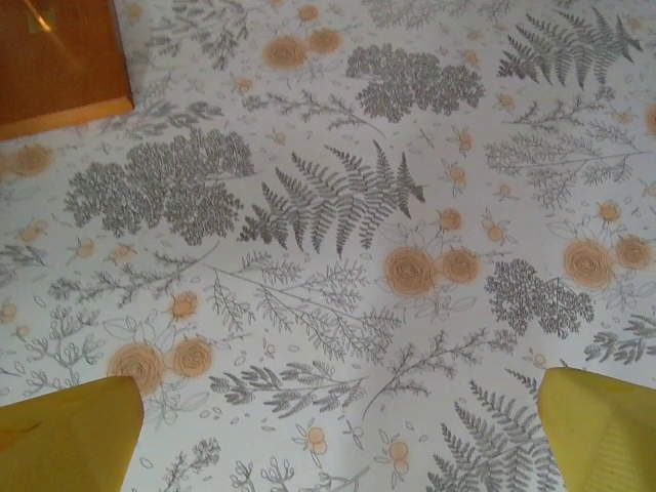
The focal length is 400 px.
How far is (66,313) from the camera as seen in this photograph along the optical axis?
0.969 ft

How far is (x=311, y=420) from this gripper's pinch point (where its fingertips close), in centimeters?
20.5

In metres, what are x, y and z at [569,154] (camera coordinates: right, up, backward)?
(0.213, 0.083, -0.355)

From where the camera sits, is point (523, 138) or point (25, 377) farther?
point (523, 138)

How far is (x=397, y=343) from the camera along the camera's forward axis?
29.7cm

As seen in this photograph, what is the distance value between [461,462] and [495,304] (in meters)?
0.116

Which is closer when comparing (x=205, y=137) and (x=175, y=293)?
(x=175, y=293)

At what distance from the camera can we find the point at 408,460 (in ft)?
0.893

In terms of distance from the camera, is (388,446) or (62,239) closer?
(388,446)

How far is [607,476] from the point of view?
0.072 m

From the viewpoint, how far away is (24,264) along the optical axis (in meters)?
0.306

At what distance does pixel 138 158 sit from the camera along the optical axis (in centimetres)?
33.8

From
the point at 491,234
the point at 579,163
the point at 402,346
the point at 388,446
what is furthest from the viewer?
the point at 579,163

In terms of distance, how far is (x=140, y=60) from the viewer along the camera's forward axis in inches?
14.59

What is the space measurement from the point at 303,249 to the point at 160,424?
0.161 meters

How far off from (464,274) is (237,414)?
0.656 ft

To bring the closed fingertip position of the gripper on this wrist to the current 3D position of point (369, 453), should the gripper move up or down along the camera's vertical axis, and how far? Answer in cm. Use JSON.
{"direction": "down", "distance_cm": 10.8}

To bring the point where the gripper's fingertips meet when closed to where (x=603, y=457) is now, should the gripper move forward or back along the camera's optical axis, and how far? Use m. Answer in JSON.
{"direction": "back", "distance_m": 0.021}

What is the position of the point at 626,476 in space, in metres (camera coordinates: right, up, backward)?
(0.050, -0.039, -0.067)

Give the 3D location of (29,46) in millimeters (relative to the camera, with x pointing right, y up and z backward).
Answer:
(-268, 178, -351)

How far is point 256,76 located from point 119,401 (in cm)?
34.3

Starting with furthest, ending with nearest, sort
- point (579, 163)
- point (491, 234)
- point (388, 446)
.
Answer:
point (579, 163) → point (491, 234) → point (388, 446)

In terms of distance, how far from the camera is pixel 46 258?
308 mm

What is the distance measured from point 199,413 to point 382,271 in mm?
169

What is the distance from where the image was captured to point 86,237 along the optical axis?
12.38 inches

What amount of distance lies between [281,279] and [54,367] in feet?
0.567

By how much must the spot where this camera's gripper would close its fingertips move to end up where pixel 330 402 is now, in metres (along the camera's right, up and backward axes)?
(-0.003, -0.076, -0.189)
